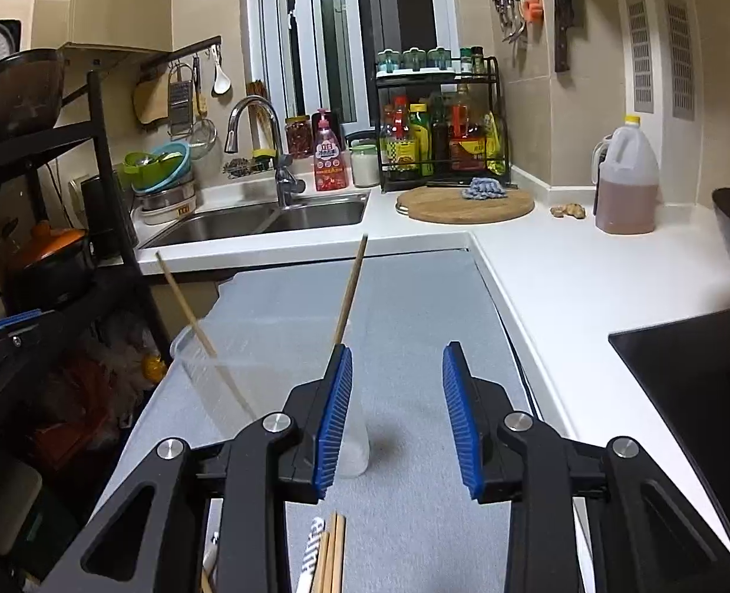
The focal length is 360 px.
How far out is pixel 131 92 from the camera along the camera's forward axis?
1.056 metres

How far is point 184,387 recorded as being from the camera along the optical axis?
0.451m

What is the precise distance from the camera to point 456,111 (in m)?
0.947

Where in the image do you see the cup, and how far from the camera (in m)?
[352,441], 0.305 m

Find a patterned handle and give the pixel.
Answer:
(311, 547)

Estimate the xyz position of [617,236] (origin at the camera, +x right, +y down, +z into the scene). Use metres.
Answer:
(0.499, -0.111, 0.585)

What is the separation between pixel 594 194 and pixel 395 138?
1.944ft

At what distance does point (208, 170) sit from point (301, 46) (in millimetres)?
587

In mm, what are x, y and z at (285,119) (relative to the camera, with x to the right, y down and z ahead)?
(-292, -615, 1148)

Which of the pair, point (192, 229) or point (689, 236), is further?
point (192, 229)

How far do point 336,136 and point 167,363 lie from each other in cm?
88.8

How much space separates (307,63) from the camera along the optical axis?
3.702 feet

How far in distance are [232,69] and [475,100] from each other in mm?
863

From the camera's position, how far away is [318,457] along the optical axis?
74 millimetres

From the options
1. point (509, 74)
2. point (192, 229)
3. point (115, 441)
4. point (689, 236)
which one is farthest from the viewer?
point (192, 229)

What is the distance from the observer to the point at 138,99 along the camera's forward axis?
3.519 feet

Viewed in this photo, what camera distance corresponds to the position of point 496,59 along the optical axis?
0.930 meters

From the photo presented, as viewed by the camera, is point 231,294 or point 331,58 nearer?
point 231,294

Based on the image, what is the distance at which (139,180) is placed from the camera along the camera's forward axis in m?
1.008
